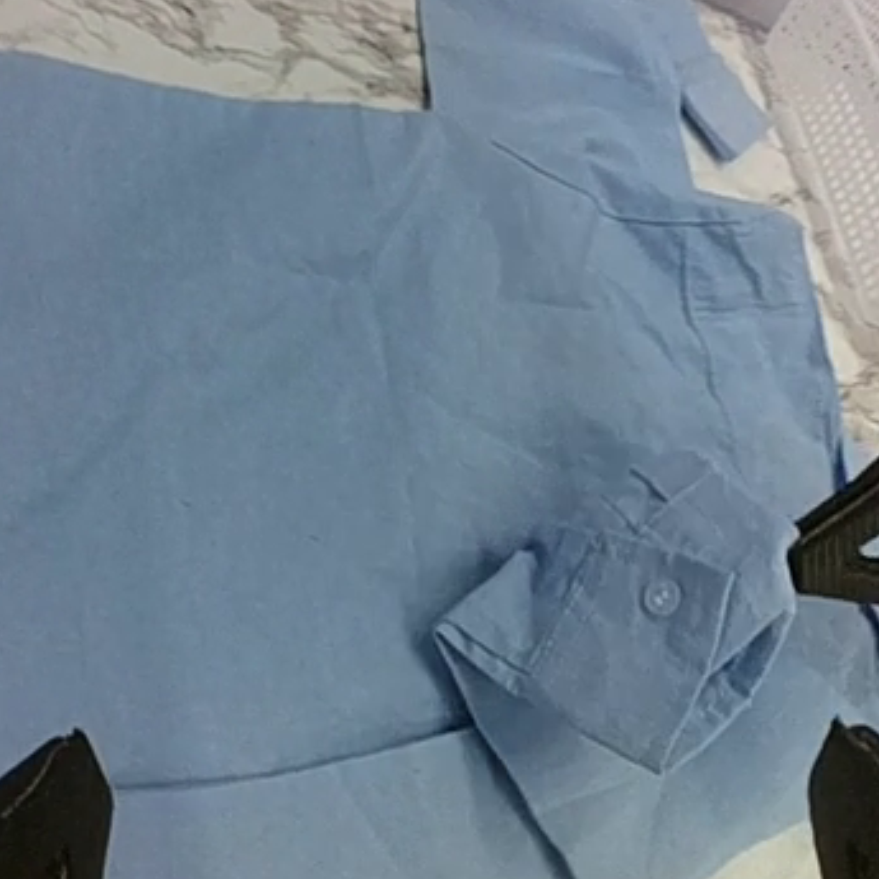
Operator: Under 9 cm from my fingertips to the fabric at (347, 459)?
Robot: No.
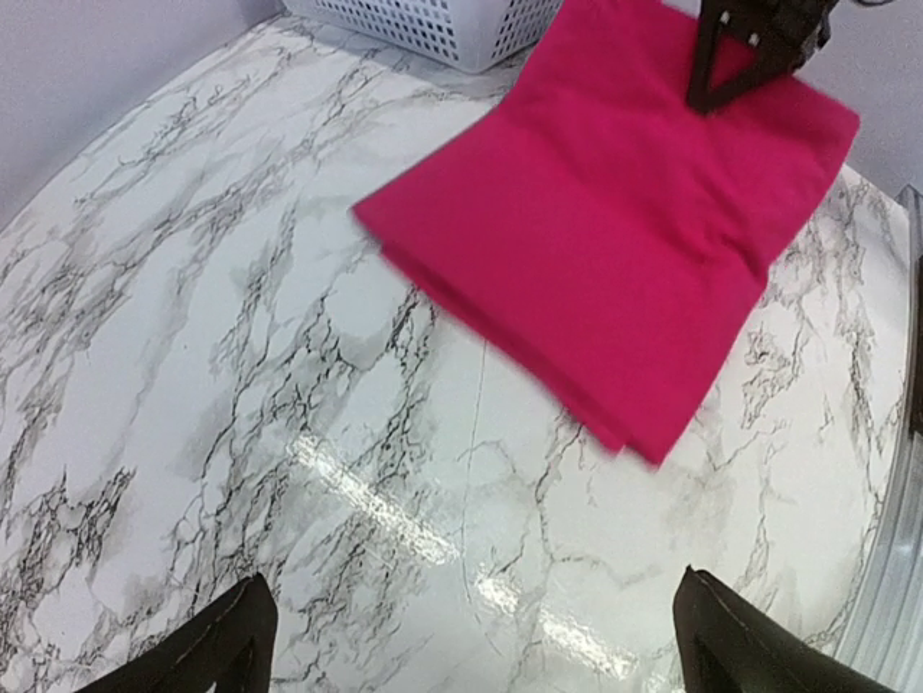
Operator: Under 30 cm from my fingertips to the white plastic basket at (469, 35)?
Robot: No.
